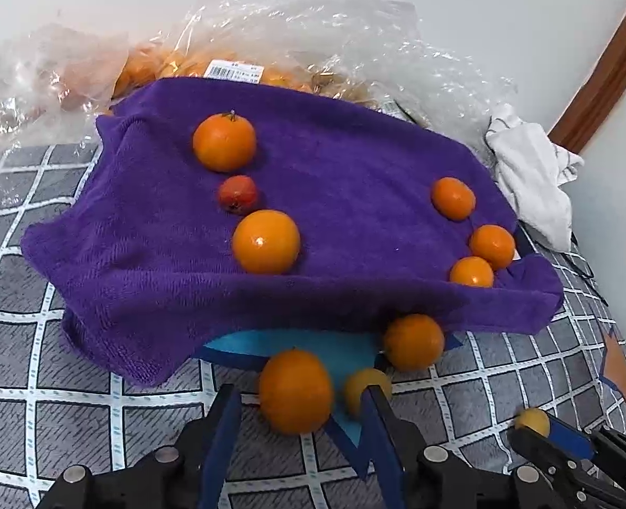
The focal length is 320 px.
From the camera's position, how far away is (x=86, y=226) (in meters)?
0.12

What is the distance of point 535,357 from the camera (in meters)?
0.21

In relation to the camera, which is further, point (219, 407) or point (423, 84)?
point (423, 84)

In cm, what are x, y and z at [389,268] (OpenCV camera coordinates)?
(4.9, 0.8, 20.4)

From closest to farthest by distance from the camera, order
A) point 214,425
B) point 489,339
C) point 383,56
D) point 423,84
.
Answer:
1. point 214,425
2. point 489,339
3. point 383,56
4. point 423,84

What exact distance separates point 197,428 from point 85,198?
0.438 ft

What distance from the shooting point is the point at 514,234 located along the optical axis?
275 millimetres

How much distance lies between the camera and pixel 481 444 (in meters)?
0.15

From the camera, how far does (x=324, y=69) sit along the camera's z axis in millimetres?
338

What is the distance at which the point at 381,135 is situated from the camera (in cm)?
30.4

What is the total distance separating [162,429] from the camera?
0.11m

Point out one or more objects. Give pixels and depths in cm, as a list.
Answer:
- purple terry towel (332, 241): 20.2 cm
- round orange mandarin (297, 390): 11.5 cm

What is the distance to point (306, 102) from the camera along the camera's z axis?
0.887 feet

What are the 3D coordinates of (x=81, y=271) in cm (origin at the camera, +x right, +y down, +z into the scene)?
(-8.4, 0.3, 9.6)

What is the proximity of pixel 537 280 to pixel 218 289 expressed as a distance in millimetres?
263

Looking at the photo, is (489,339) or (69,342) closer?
(69,342)

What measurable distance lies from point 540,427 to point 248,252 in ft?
0.69

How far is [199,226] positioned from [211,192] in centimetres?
3.4
